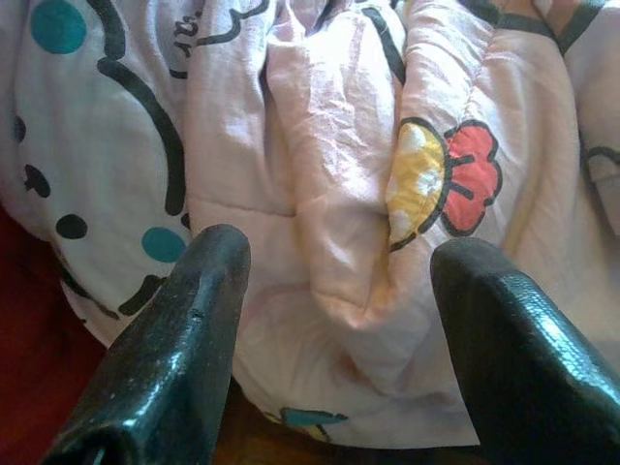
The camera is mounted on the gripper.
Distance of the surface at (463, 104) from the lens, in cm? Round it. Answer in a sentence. In camera coordinates, the surface at (463, 104) has a depth of 21cm.
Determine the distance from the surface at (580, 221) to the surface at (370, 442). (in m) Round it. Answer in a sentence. distance from the surface at (580, 221) to the surface at (370, 442) is roughly 0.22m
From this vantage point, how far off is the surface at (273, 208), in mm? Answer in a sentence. The z-distance from the camera to the surface at (273, 208) is 209mm.
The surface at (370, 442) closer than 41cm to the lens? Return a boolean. true
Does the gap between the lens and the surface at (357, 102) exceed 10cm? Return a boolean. true
